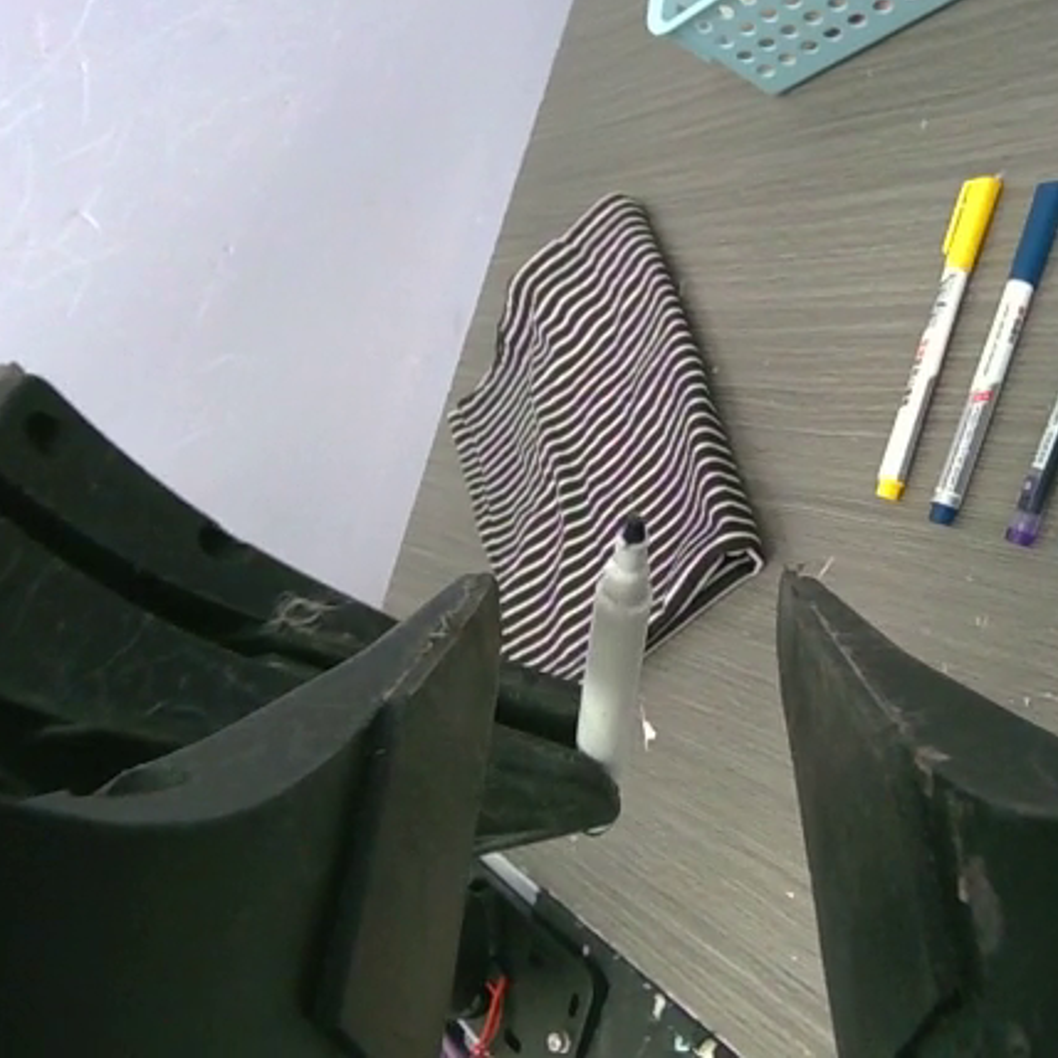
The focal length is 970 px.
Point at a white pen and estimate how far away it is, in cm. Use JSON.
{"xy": [621, 601], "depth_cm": 15.1}
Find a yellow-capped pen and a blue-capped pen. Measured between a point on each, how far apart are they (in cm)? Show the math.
Yellow-capped pen: at (980, 194), depth ≈ 40.1 cm
Blue-capped pen: at (1049, 198), depth ≈ 37.6 cm
Offset across the image ≈ 2.1 cm
Depth offset = 40.1 − 37.6 = 2.5 cm
Total distance = √(offset across the image² + depth offset²) = √(2.1² + 2.5²) = 3.3 cm
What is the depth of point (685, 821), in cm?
44.3
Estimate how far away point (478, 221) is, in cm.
79.3
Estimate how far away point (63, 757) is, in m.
0.140
